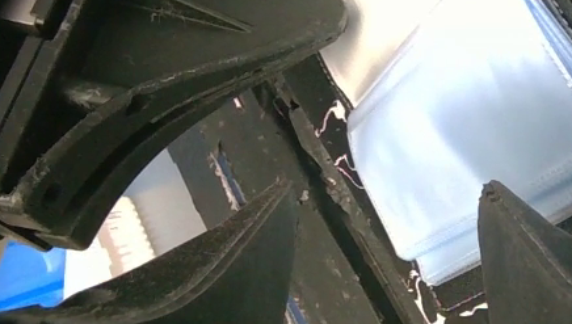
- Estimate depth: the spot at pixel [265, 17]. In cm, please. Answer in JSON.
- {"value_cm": 19.4}
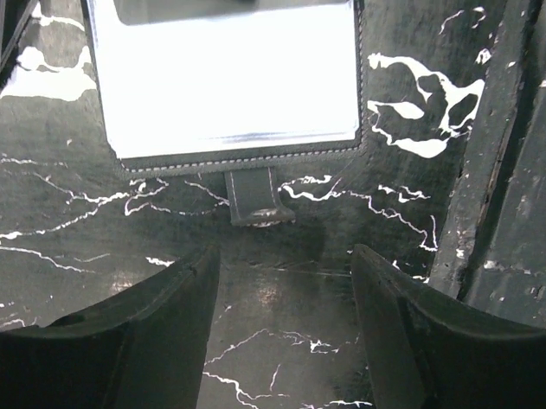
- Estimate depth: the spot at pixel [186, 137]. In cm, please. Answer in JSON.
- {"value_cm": 14.2}
